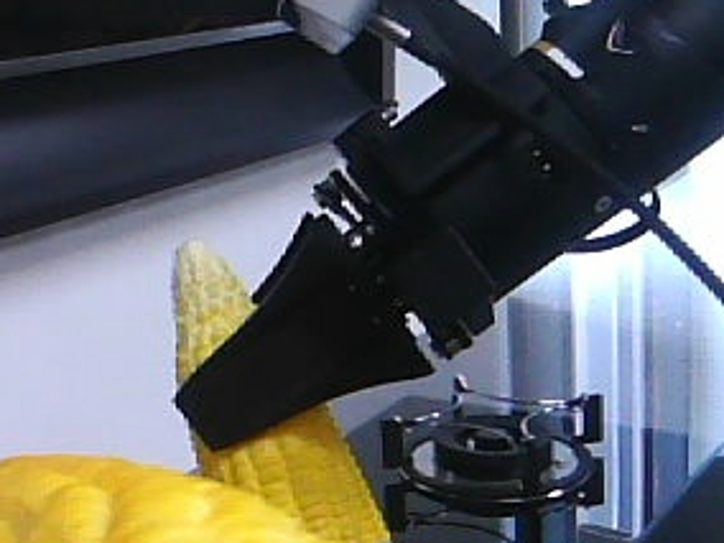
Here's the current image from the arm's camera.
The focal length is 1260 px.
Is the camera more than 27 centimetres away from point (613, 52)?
Yes
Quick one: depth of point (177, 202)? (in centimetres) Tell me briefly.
117.4 centimetres from the camera.
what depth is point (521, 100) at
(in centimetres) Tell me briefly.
38.0 centimetres, roughly.
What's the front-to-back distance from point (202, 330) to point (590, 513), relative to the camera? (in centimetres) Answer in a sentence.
That's about 65.4 centimetres.
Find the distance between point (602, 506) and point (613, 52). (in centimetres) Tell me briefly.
Close to 75.4 centimetres.
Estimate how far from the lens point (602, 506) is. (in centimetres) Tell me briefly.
Approximately 108.0 centimetres.
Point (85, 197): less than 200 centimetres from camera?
Yes
